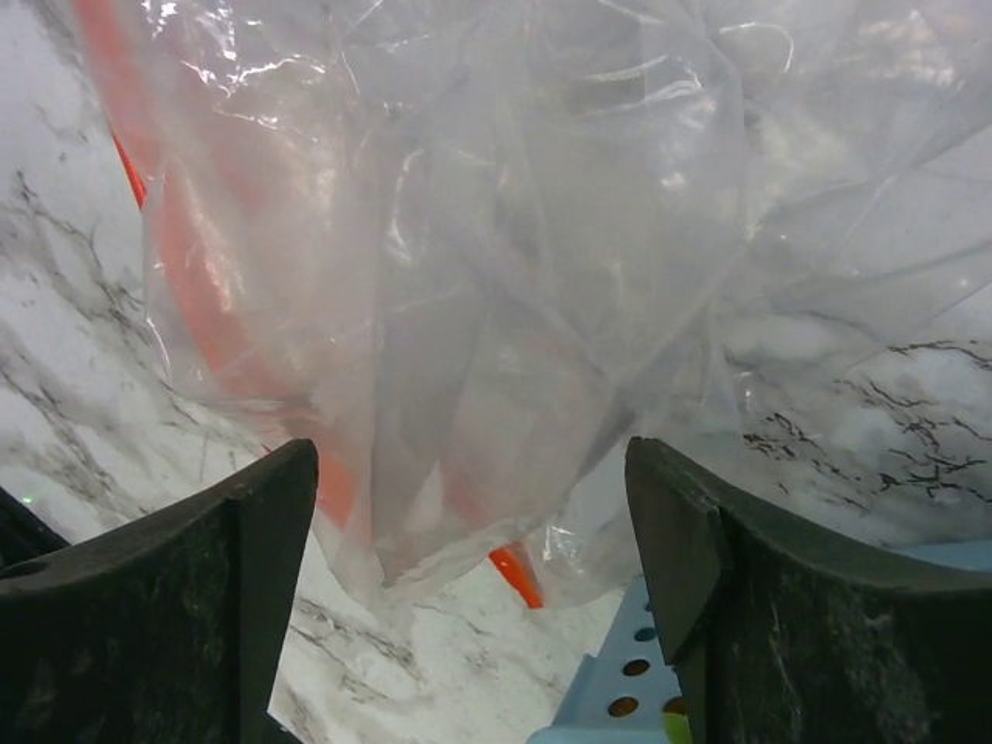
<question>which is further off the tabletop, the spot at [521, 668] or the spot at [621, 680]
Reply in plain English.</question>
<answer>The spot at [621, 680] is higher.</answer>
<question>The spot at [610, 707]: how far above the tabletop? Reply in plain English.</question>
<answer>Its height is 72 millimetres.</answer>
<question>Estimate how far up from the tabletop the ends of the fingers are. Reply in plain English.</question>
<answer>I'd estimate 75 millimetres.</answer>
